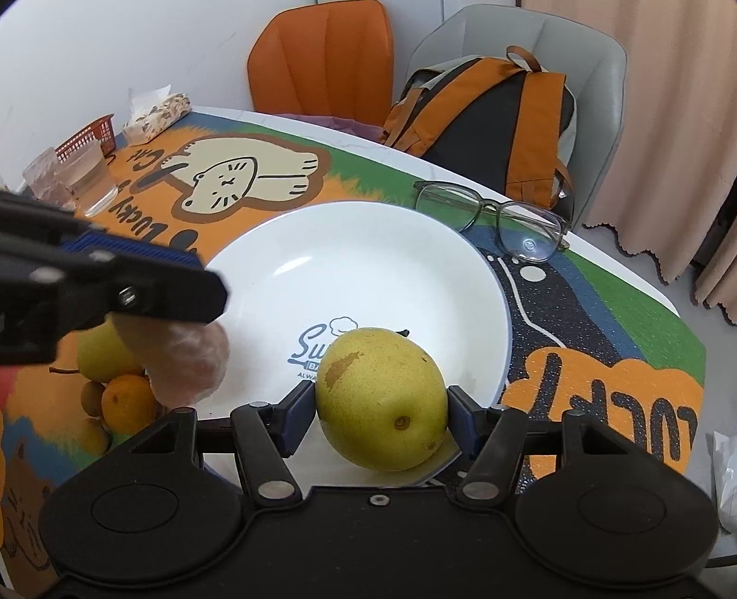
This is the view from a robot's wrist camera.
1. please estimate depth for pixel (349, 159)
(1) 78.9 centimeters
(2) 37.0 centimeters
2
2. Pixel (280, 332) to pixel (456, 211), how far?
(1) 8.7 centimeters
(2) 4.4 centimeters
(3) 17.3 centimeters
3
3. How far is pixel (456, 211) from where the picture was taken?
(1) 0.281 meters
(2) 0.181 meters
1
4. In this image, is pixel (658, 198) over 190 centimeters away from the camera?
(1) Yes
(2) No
2
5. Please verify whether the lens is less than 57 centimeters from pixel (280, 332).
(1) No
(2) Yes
2
